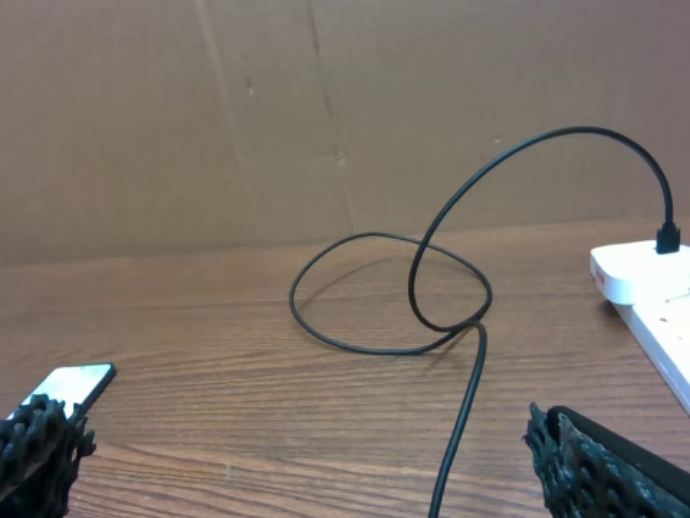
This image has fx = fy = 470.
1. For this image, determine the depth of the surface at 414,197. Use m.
0.613m
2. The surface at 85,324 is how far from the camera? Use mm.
568mm
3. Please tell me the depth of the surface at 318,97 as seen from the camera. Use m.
0.580m
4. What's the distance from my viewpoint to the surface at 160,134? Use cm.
65.9cm
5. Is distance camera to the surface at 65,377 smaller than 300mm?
no
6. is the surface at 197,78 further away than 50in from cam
no
